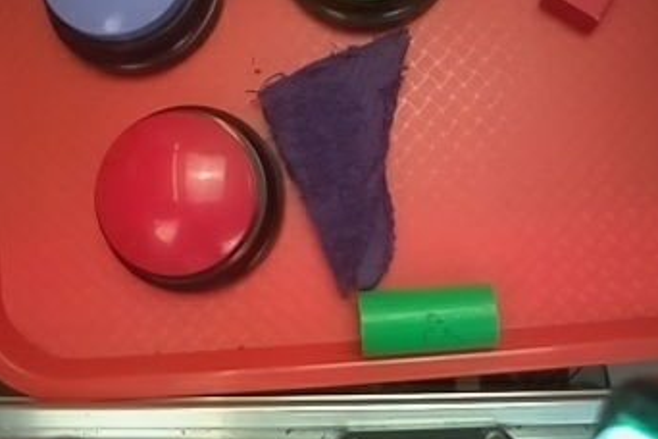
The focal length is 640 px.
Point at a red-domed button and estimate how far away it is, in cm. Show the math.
Position in the image: (183, 195)
Opposite edges: (155, 113), (213, 287)
Size in the image = sqrt((213 - 155)**2 + (287 - 113)**2) = 183 px
True size ~ 8.1 cm
Distance from the camera = focal length * true size / size in the image = 640 * 8.1 / 183 = 28.3 cm
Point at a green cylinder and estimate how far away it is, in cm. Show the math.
Position in the image: (428, 322)
Opposite edges: (360, 325), (499, 318)
Size in the image = sqrt((499 - 360)**2 + (325 - 318)**2) = 139 px
True size ~ 6.2 cm
Distance from the camera = focal length * true size / size in the image = 640 * 6.2 / 139 = 28.5 cm
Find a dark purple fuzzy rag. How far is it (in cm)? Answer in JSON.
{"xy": [343, 158], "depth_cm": 28.9}
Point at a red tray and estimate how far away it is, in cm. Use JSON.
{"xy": [612, 245], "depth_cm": 30.6}
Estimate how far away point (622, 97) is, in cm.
31.0
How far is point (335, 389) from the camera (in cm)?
29.7
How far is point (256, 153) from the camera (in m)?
0.287
